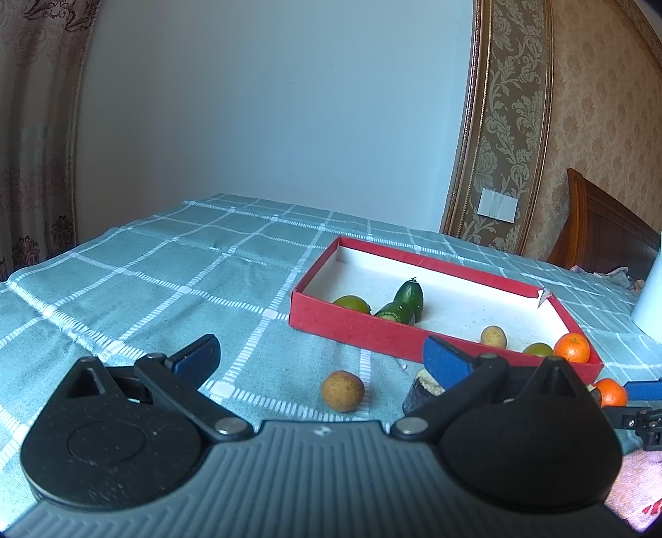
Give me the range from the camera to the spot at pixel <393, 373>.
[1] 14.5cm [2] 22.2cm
[2] 22.2cm
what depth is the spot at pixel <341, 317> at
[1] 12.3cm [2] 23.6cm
[2] 23.6cm
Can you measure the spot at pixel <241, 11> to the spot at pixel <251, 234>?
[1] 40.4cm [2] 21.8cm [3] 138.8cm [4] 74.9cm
[4] 74.9cm
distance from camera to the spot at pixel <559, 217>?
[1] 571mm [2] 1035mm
[2] 1035mm
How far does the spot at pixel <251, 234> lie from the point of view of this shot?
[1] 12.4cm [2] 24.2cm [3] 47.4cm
[3] 47.4cm
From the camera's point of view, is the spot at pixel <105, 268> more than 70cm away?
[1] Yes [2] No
[2] No
